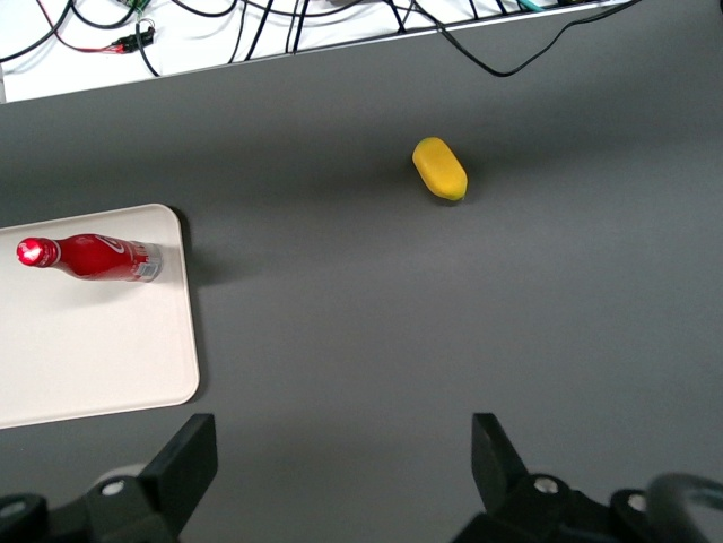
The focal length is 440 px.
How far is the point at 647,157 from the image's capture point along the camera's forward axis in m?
0.558

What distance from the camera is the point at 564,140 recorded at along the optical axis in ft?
1.851

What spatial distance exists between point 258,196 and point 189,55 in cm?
22.0

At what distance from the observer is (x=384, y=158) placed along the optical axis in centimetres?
57.4

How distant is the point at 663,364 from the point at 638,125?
0.310m

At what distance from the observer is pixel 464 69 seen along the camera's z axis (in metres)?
0.575

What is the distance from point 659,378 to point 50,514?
0.635 meters

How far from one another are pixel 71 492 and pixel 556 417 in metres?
0.646

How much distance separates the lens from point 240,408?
1.871 feet

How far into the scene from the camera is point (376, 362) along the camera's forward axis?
0.564 metres

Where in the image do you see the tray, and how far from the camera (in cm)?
[92,361], 58.2 cm

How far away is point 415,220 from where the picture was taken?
1.867 ft

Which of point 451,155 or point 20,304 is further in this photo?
point 20,304

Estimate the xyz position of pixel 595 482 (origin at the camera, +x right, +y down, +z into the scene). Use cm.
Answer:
(28.9, 26.6, 54.5)

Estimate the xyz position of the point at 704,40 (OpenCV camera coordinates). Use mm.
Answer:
(438, -301, 562)

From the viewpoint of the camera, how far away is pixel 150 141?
59.1 centimetres
